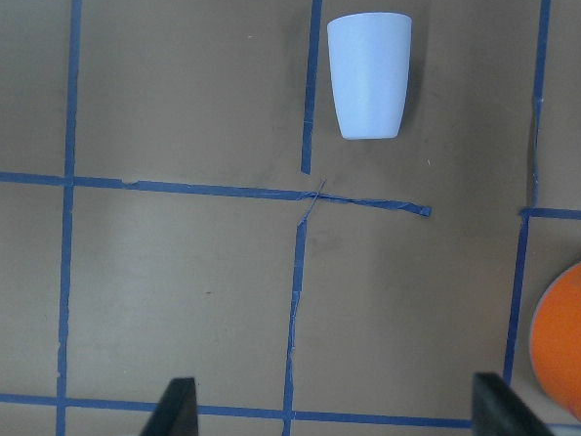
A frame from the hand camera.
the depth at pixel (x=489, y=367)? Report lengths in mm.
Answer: 491 mm
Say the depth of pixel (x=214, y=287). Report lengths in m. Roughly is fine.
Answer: 0.48 m
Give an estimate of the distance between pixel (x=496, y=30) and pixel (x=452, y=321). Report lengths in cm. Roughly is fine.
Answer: 31 cm
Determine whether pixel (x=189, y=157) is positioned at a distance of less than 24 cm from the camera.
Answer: No
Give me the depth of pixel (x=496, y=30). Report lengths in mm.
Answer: 465 mm
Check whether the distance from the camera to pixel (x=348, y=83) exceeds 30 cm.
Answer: Yes
